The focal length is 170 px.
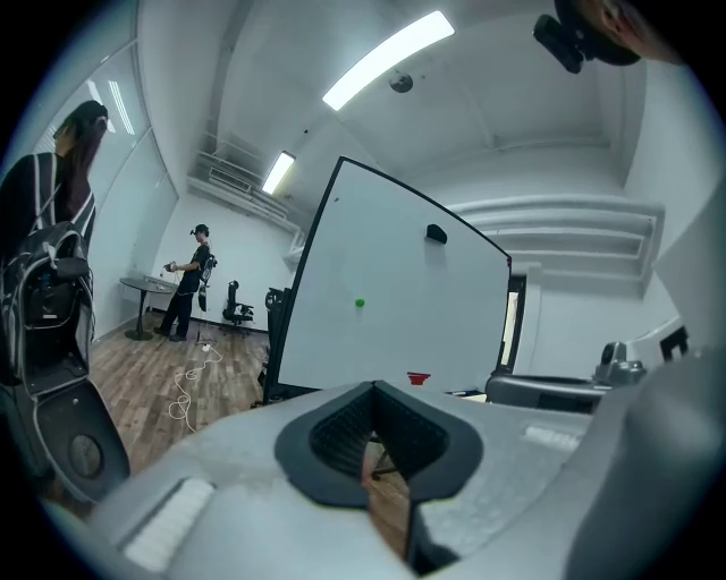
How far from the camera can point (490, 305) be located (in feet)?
2.880

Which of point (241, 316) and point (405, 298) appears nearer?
point (405, 298)

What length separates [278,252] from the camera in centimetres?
379.4

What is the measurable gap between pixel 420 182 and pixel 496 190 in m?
0.999

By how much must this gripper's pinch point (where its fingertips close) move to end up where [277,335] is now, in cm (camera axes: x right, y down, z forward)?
(-29.0, 8.7, 38.7)

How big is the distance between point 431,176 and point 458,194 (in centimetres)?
54.8

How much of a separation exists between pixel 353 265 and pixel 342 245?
8.2 cm

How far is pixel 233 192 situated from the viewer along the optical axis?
2705 mm

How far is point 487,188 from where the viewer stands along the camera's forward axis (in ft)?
4.345

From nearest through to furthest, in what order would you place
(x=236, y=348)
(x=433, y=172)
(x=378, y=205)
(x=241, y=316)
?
1. (x=378, y=205)
2. (x=433, y=172)
3. (x=236, y=348)
4. (x=241, y=316)

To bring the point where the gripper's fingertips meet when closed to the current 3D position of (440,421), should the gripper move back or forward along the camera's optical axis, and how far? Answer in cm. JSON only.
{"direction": "back", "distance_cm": 5.8}

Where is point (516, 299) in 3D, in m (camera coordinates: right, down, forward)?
(1.383, 0.074, 1.279)

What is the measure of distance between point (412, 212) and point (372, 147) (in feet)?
6.312

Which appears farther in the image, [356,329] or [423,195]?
[423,195]

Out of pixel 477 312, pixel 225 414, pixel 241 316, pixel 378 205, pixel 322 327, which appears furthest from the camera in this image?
pixel 241 316

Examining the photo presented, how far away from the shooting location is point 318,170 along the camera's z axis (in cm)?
245.4

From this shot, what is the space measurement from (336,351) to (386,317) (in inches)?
8.64

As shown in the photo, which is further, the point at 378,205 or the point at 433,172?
the point at 433,172

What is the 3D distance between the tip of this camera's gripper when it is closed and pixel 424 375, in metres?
0.709

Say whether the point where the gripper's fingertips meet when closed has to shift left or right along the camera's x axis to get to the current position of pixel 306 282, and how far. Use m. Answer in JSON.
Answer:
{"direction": "left", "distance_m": 0.202}

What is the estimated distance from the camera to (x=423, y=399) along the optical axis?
2.78 inches

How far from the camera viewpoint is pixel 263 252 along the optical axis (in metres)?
3.565

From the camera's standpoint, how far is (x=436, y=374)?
0.715 m

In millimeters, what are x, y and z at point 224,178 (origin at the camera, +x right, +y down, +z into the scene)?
(-2832, -2260, 2441)

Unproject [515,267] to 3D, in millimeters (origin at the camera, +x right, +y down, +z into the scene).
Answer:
(1289, -206, 1199)

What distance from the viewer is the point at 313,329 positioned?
540 millimetres

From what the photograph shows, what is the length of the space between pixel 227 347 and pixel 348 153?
353.9 centimetres
